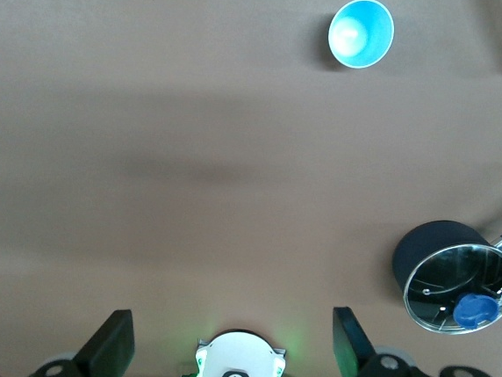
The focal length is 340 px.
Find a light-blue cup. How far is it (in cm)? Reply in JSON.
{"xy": [362, 28], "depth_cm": 45.5}
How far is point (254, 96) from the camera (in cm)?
52.2
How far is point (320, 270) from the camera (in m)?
0.629
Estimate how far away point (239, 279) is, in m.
0.649
